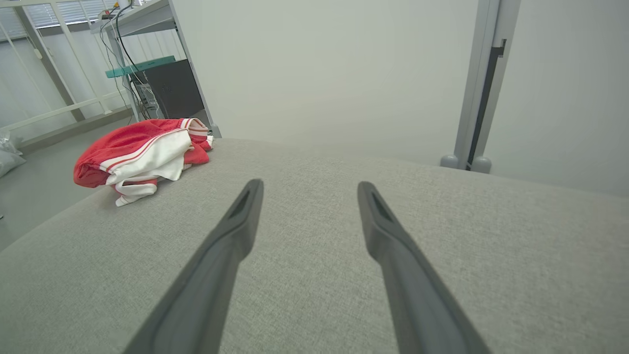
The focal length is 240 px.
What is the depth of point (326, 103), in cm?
72.6
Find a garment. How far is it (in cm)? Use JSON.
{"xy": [139, 153], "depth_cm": 38.6}
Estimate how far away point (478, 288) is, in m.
0.18
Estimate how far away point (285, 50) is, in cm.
70.9
